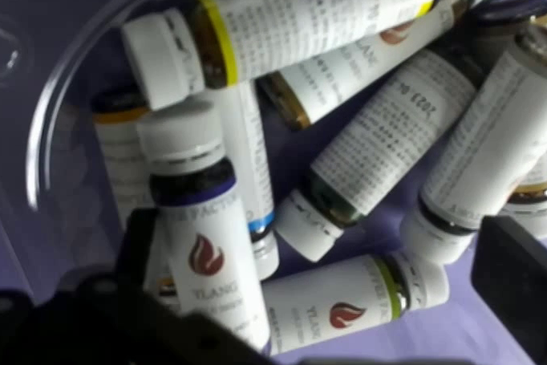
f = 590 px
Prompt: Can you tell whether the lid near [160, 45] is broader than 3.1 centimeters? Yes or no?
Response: No

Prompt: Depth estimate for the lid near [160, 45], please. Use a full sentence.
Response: The camera sees the lid near [160, 45] at a depth of 132 millimeters.

